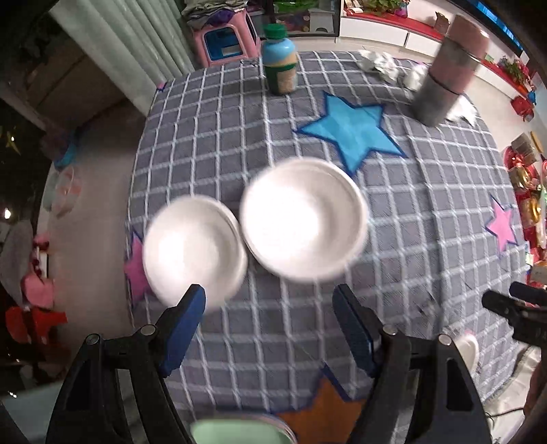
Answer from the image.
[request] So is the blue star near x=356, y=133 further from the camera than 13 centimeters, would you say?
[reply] Yes.
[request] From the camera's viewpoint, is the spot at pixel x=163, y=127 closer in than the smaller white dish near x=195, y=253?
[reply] No.
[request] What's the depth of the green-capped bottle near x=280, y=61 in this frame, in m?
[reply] 0.244 meters.
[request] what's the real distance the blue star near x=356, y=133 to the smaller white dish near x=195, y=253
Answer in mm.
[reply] 298 millimeters.
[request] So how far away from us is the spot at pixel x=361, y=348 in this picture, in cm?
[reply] 6.8 centimeters.
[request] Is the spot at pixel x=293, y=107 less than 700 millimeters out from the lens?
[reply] Yes.
